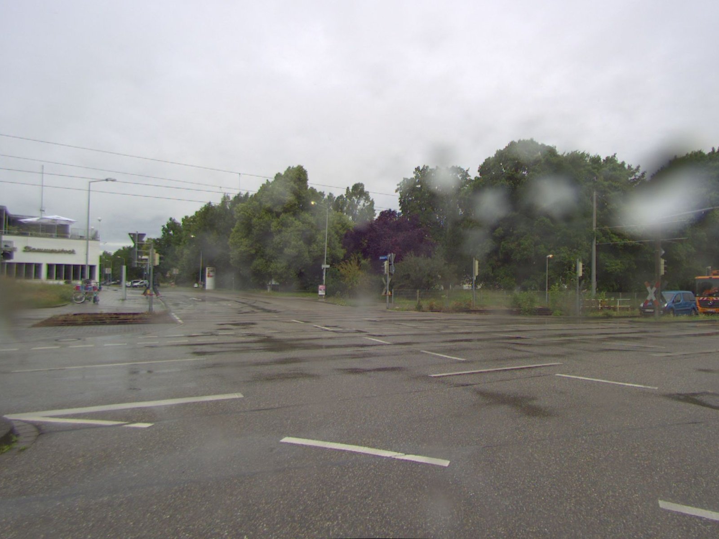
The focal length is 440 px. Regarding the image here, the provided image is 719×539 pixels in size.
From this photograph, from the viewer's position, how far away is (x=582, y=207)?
149 feet

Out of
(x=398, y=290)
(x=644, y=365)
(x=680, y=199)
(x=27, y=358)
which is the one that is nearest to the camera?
(x=644, y=365)

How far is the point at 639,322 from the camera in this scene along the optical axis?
75.1 ft

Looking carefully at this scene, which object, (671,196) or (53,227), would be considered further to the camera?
(671,196)

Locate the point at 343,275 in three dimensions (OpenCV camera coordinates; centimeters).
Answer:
(-154, 52, 4280)

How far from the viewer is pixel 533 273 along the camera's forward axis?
145 ft

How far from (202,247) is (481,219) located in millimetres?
45865

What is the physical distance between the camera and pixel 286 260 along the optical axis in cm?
5426

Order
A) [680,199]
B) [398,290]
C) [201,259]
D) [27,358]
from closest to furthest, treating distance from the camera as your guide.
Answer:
[398,290] < [27,358] < [680,199] < [201,259]

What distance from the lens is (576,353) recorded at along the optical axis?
9.18 m

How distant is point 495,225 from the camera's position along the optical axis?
1816 inches

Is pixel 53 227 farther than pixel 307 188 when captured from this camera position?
No

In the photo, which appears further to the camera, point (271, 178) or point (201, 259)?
point (201, 259)

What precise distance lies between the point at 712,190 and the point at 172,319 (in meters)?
69.9

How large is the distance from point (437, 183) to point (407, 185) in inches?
185

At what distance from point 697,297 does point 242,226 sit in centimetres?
4702

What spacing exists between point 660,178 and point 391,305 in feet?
185

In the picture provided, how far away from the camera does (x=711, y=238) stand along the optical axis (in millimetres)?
63000

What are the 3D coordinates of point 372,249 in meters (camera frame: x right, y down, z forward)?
(1.38, -2.07, 47.79)

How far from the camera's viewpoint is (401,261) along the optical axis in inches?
1598

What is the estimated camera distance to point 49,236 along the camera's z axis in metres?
43.8

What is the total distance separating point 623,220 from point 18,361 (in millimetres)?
62150

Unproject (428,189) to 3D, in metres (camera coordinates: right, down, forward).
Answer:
(10.90, -11.98, 68.89)
